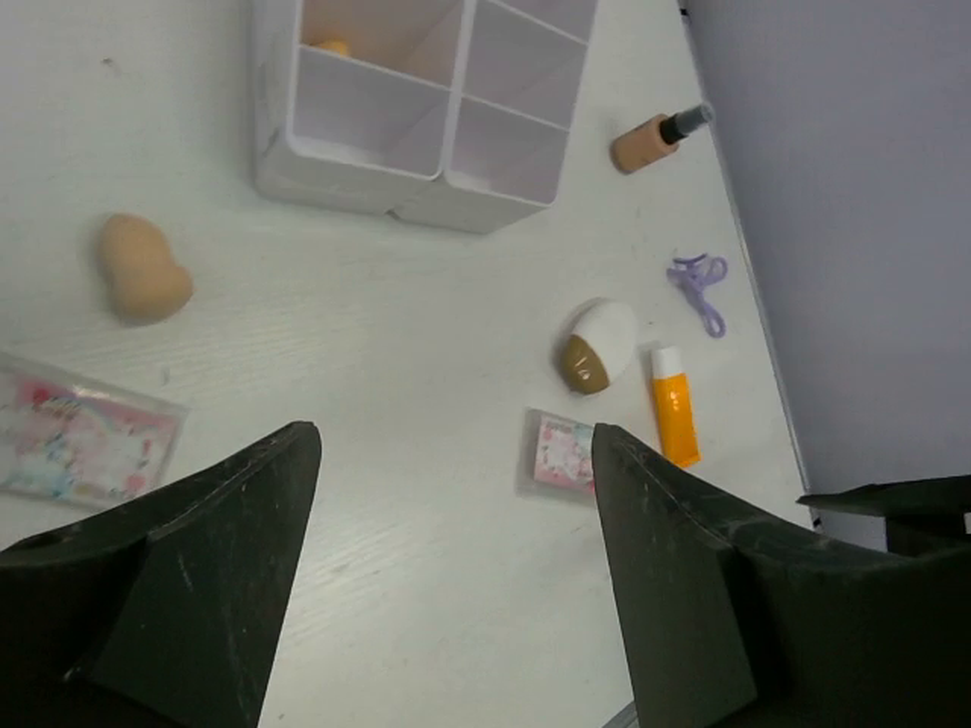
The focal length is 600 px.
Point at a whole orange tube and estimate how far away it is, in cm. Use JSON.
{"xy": [675, 423], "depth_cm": 54.5}
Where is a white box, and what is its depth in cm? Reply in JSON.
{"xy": [425, 106], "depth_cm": 36.0}
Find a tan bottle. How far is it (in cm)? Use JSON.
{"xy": [656, 140], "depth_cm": 52.7}
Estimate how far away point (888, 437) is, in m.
0.670
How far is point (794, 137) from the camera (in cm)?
66.8
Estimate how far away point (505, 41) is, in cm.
37.8
